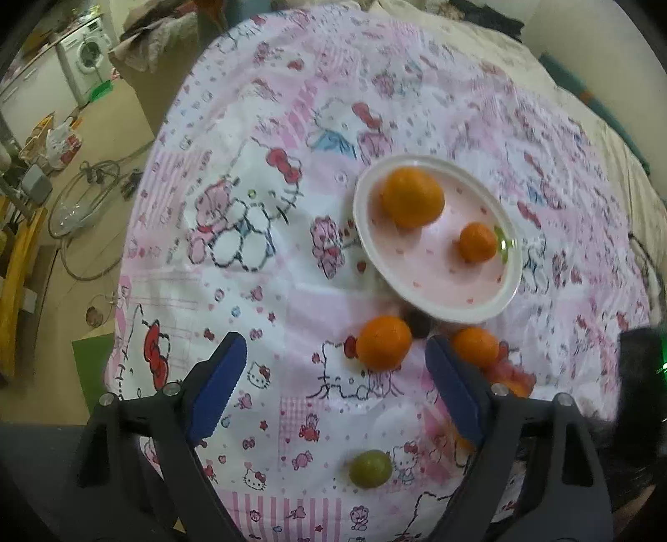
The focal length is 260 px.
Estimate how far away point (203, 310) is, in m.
0.172
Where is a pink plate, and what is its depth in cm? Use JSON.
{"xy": [422, 266], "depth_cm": 23.8}
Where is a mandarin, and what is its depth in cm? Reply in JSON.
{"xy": [413, 198], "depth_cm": 21.4}
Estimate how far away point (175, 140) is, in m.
0.247
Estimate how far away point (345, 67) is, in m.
0.350
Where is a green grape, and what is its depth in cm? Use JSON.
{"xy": [371, 467], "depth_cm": 13.6}
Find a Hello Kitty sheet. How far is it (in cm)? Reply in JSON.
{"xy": [241, 234], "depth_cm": 20.1}
